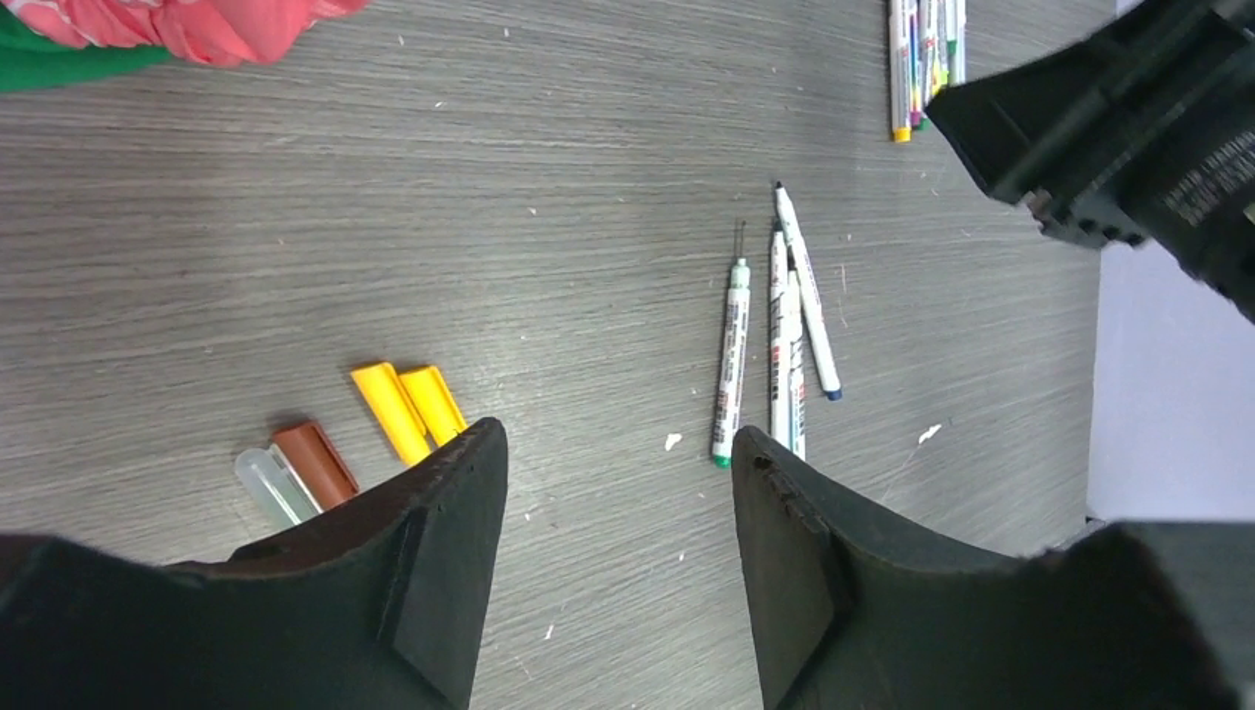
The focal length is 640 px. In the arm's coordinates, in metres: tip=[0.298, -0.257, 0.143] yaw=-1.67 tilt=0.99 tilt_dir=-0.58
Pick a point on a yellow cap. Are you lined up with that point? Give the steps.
Yellow cap: at (425, 380)
Spot straight below the gripper: (445, 394)
Offset right in the image ~ -0.009 m
Offset up in the image ~ 0.006 m
Image right, in the arm's axes = (cos(yaw), sin(yaw)) = (cos(-1.67), sin(-1.67)) = (-0.099, -0.995)
Image up, in the arm's axes = (-sin(yaw), cos(yaw)) = (0.995, -0.099)
Move = offset right * image right + offset up * image up = -0.009 * (-0.099, -0.995) + 0.006 * (0.995, -0.099) = (0.007, 0.008) m
Goal = tip + move = (0.298, -0.257) + (0.007, 0.008) = (0.305, -0.249) m
Length of the move = sqrt(0.007**2 + 0.008**2) = 0.011 m
Lined up (within 0.02 m)? 0.011 < 0.02, so yes
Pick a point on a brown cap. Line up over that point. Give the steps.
Brown cap: at (302, 443)
Spot straight below the gripper: (445, 394)
Offset right in the image ~ -0.050 m
Offset up in the image ~ -0.014 m
Image right, in the arm's axes = (cos(yaw), sin(yaw)) = (cos(-1.67), sin(-1.67)) = (-0.099, -0.995)
Image up, in the arm's axes = (-sin(yaw), cos(yaw)) = (0.995, -0.099)
Move = offset right * image right + offset up * image up = -0.050 * (-0.099, -0.995) + (-0.014) * (0.995, -0.099) = (-0.009, 0.051) m
Goal = tip + move = (0.298, -0.257) + (-0.009, 0.051) = (0.289, -0.206) m
Length of the move = sqrt((-0.009)**2 + 0.051**2) = 0.052 m
Lined up before moving (within 0.02 m)? 0.052 >= 0.02, so no
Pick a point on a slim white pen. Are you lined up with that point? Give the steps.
Slim white pen: at (795, 243)
Spot straight below the gripper: (445, 394)
Offset right in the image ~ 0.191 m
Offset up in the image ~ 0.072 m
Image right, in the arm's axes = (cos(yaw), sin(yaw)) = (cos(-1.67), sin(-1.67)) = (-0.099, -0.995)
Image up, in the arm's axes = (-sin(yaw), cos(yaw)) = (0.995, -0.099)
Move = offset right * image right + offset up * image up = 0.191 * (-0.099, -0.995) + 0.072 * (0.995, -0.099) = (0.053, -0.197) m
Goal = tip + move = (0.298, -0.257) + (0.053, -0.197) = (0.351, -0.454) m
Length of the move = sqrt(0.053**2 + (-0.197)**2) = 0.204 m
Lined up (within 0.02 m)? 0.204 >= 0.02, so no
